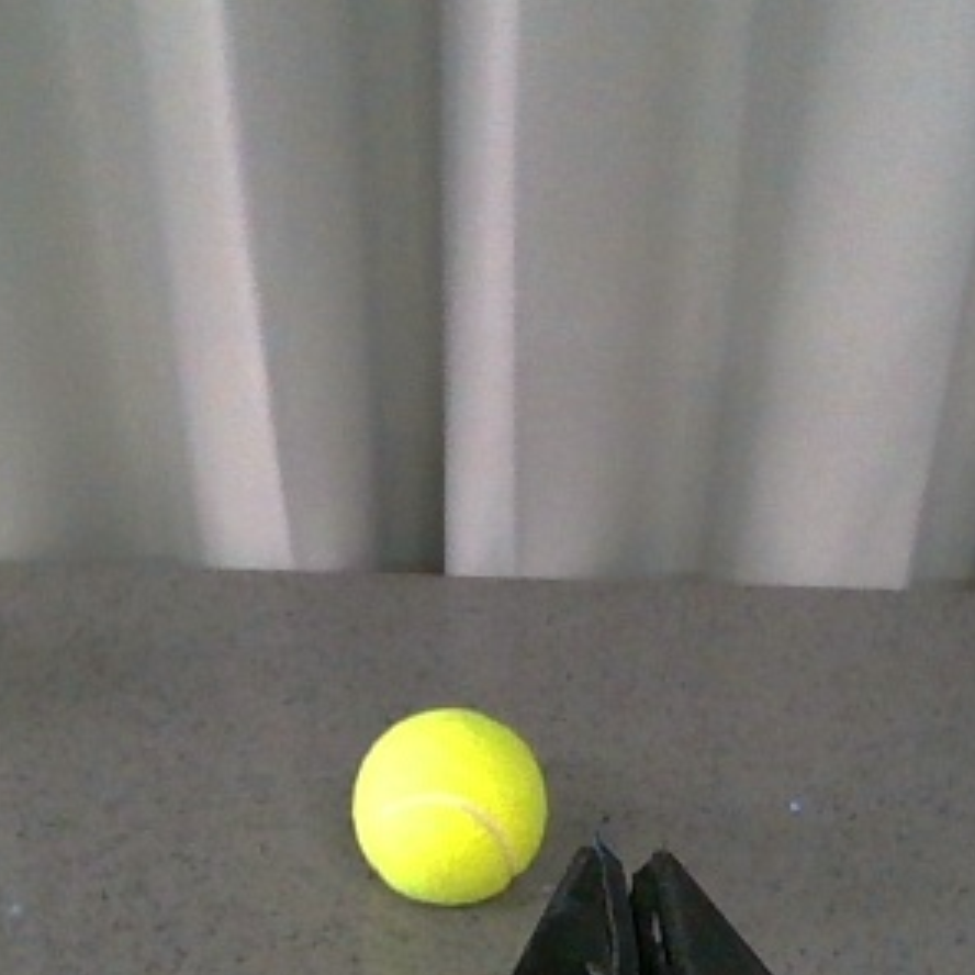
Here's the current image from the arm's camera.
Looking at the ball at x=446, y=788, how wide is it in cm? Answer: 6.5 cm
